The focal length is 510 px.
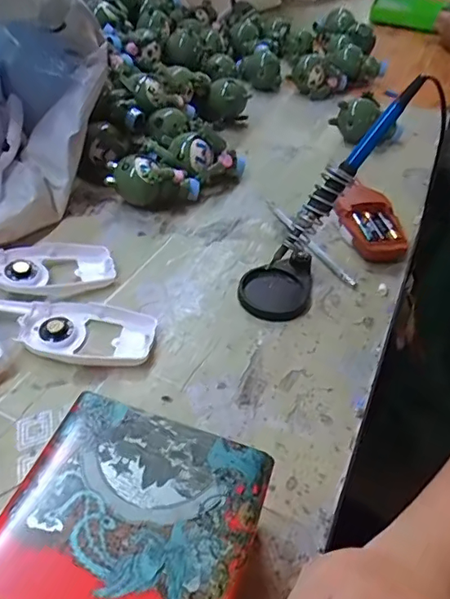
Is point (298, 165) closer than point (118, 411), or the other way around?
point (118, 411)

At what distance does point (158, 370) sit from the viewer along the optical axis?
0.424 m

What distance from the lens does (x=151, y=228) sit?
0.563 metres

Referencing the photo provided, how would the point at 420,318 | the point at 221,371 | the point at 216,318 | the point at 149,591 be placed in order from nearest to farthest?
the point at 149,591 → the point at 221,371 → the point at 216,318 → the point at 420,318

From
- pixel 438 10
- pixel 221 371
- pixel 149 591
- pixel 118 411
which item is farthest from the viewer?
pixel 438 10

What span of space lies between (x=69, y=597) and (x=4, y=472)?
0.157 m

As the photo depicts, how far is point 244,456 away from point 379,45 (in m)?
1.035

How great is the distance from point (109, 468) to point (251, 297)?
247 mm

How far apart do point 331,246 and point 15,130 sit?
0.362 meters

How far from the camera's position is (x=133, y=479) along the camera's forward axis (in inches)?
10.29

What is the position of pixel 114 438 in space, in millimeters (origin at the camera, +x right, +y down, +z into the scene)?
(-59, 75, 275)

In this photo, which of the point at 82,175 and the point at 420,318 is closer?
the point at 82,175

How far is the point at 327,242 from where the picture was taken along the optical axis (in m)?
0.563

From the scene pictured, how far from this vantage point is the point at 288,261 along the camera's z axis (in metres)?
0.516

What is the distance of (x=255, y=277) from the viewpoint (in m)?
0.503

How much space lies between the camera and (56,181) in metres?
0.548

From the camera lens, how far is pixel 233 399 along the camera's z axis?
0.408 metres

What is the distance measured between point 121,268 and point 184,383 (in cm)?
15.2

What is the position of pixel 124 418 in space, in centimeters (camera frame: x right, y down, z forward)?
(-5.6, 6.6, 28.5)

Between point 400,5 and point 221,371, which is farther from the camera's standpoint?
point 400,5

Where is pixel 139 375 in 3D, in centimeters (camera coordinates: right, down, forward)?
(-7.0, 6.3, 41.8)

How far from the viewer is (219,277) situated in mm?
511

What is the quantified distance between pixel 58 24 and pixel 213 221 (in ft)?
0.821
